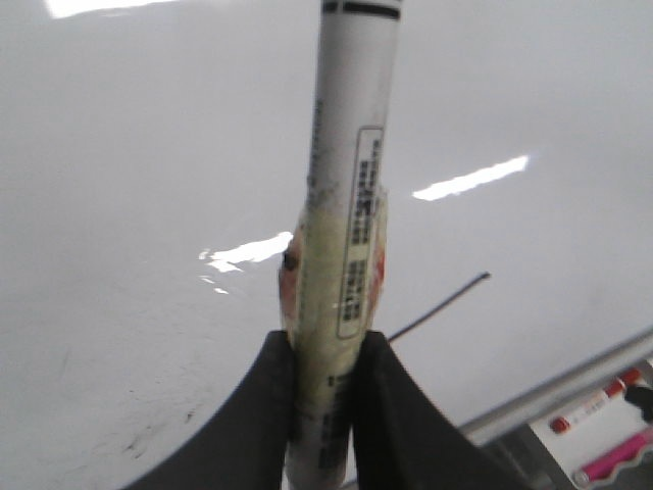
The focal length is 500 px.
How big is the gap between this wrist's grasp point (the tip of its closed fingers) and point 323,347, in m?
0.026

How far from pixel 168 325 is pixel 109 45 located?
148 millimetres

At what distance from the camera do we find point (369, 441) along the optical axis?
0.089 metres

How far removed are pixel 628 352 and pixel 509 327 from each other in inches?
5.29

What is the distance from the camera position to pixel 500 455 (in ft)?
1.853

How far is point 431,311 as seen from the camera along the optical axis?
0.342m

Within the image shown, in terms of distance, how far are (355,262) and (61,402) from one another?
226mm

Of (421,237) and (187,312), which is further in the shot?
(421,237)

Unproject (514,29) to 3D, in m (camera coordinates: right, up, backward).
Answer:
(0.138, 0.144, -0.374)

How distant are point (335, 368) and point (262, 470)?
0.031 metres

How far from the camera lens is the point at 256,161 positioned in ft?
0.957

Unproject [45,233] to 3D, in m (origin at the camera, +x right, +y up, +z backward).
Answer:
(-0.137, -0.004, -0.246)

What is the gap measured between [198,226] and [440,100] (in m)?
0.184

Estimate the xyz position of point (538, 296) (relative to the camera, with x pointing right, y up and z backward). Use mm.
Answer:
(159, -54, -382)

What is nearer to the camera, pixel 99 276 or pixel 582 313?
pixel 99 276

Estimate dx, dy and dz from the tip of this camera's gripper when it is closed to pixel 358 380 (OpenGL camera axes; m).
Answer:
(0.007, 0.003, 0.018)

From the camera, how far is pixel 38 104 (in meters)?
0.244

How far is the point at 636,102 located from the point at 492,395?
273 mm

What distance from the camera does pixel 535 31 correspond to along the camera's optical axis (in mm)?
382

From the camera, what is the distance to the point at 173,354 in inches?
10.78

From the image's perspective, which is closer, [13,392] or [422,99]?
[13,392]

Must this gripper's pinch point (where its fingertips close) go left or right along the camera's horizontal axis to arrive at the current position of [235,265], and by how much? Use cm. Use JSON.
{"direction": "left", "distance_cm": 5.2}

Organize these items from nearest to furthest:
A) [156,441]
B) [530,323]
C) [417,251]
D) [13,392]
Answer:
1. [13,392]
2. [156,441]
3. [417,251]
4. [530,323]

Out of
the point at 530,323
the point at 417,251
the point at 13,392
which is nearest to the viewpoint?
the point at 13,392

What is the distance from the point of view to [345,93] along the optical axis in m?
0.081

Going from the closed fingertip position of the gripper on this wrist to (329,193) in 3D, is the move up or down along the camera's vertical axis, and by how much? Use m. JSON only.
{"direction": "up", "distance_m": 0.038}

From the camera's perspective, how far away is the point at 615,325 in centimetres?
42.1
